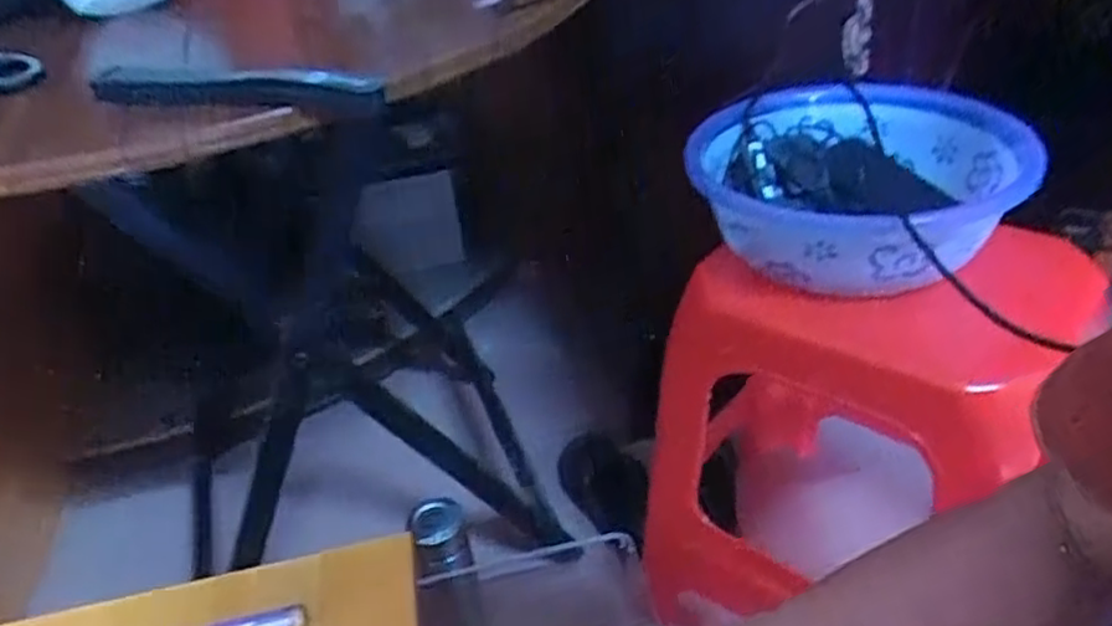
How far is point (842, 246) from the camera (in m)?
0.72
